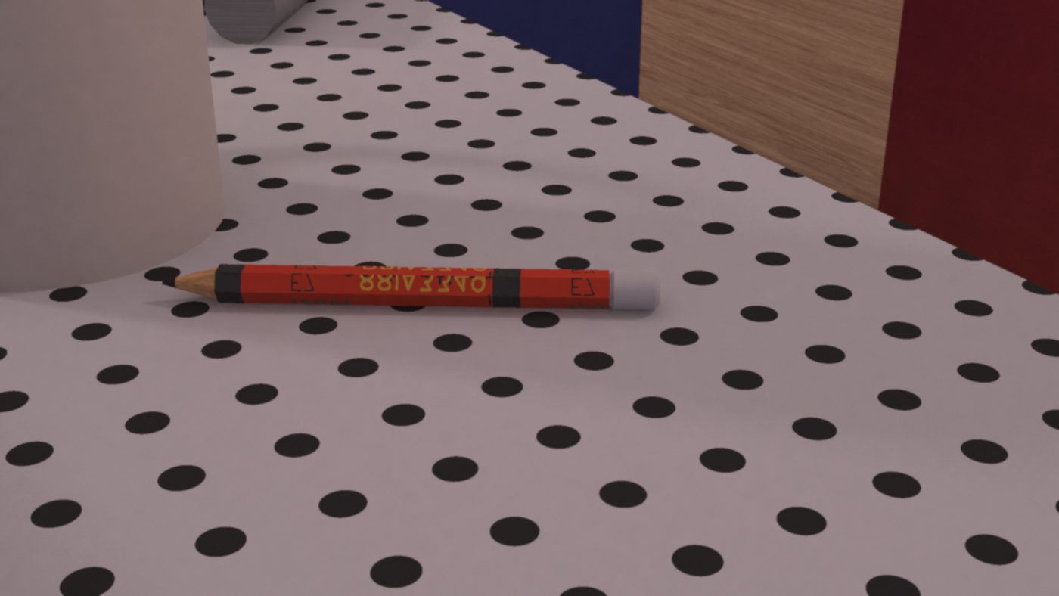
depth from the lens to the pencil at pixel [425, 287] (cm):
29.0
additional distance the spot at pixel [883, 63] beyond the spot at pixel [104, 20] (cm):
295.3
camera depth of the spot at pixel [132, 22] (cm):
29.0
